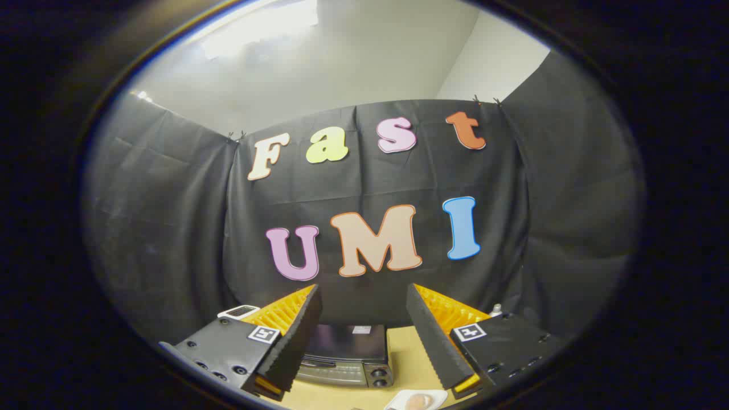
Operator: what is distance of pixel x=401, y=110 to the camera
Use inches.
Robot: about 35.6 inches
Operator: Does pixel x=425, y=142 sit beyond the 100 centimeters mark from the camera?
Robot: no
